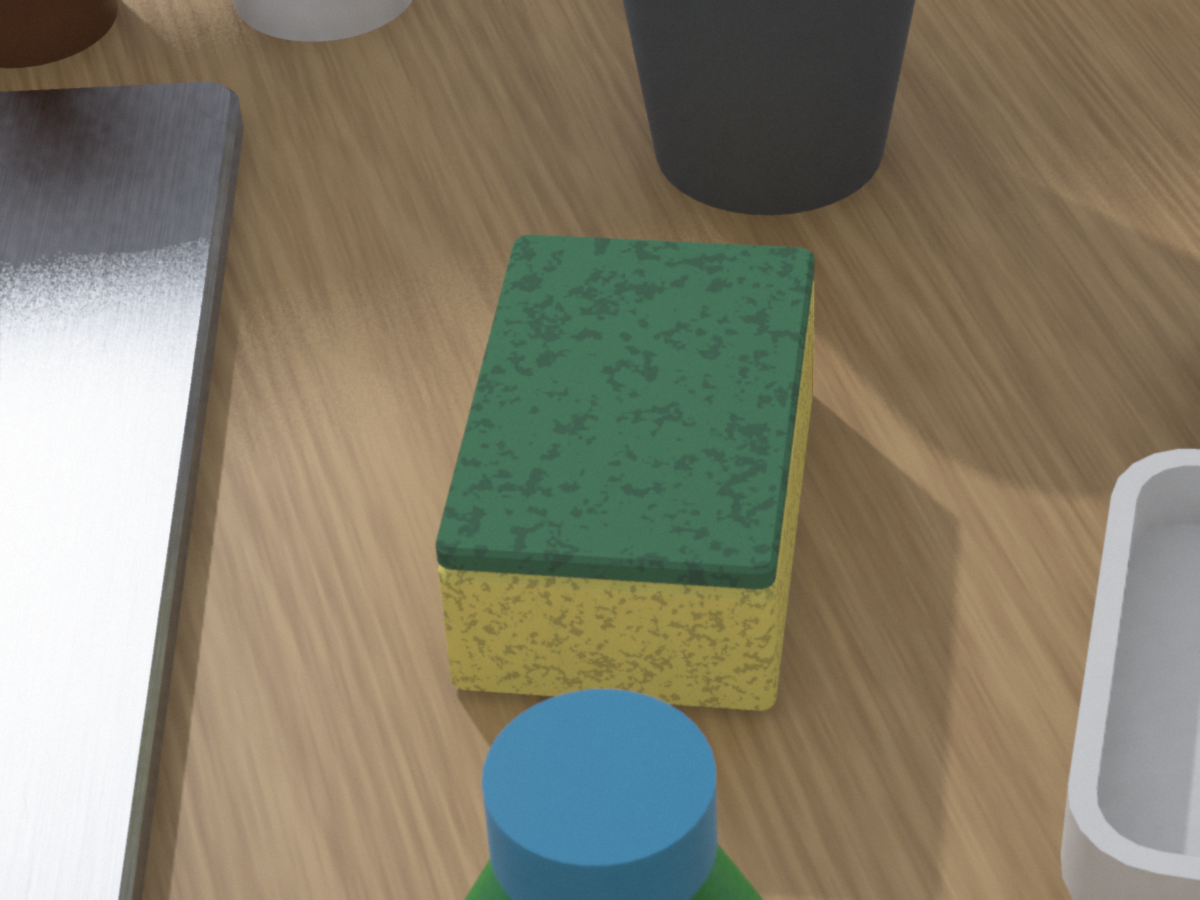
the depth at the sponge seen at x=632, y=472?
53.0 centimetres

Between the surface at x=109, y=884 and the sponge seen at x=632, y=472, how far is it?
12.6 centimetres

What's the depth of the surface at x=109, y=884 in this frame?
49.5 centimetres

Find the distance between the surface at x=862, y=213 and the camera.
65.5 centimetres

